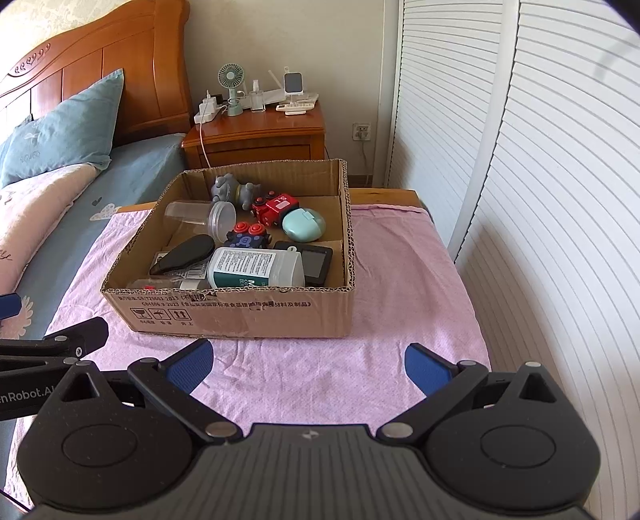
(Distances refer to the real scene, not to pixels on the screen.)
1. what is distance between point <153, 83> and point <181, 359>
About 1198 millimetres
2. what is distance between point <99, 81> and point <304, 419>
About 1359 millimetres
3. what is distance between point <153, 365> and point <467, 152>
About 773 millimetres
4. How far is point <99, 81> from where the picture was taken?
About 786 millimetres
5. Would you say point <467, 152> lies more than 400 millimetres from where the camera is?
Yes
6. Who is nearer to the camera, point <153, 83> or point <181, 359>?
Point <181, 359>
